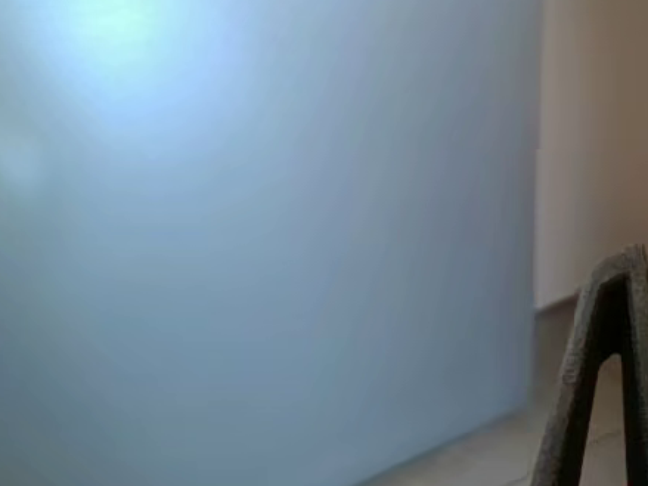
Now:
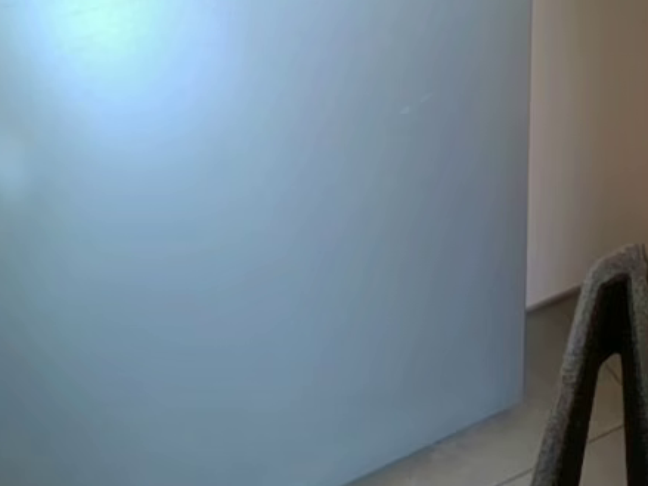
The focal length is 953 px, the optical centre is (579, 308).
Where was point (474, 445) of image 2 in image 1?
[482, 446]
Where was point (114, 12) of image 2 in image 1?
[127, 13]
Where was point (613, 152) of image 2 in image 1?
[622, 155]
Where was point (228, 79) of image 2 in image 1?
[239, 79]
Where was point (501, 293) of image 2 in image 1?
[509, 294]
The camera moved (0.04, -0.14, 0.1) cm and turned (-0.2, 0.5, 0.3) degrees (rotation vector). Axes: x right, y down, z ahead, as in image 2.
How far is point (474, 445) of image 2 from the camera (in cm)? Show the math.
In image 1: (482, 446)
Lens distortion: small
Corrected for the turn = (482, 446) rotated by (0.2, -0.5, -0.3) degrees = (474, 443)
Disparity in y = 443 - 445 = -2 px, too small to triangulate
Depth ≈ 113.5 cm
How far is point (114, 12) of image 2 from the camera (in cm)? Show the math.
In image 1: (127, 13)
Lens distortion: small
Corrected for the turn = (127, 13) rotated by (0.2, -0.5, -0.3) degrees = (115, 11)
Disparity in x = 115 - 114 = 1 px, too small to triangulate
Depth ≈ 59.3 cm
